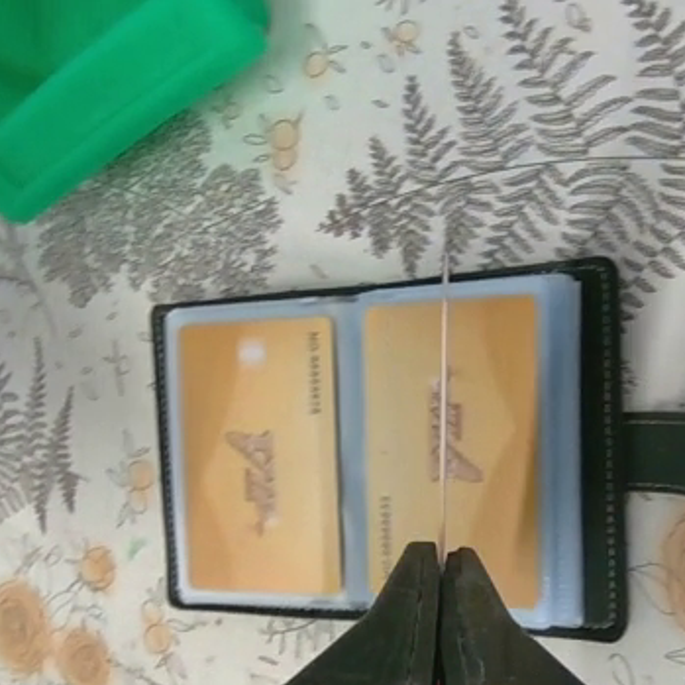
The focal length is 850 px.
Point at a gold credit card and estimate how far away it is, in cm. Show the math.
Location: (258, 364)
Opposite edges: (254, 321), (262, 592)
Span in the image = sqrt((262 - 254)^2 + (592 - 321)^2) = 271 px
Real span ≈ 8.5 cm
Depth = focal length * real span / span in the image = 850 * 8.5 / 271 = 26.7 cm
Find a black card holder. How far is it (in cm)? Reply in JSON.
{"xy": [662, 452], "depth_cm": 22.5}
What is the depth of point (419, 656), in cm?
9.4
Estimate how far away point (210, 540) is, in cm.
27.5
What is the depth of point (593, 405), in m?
0.225
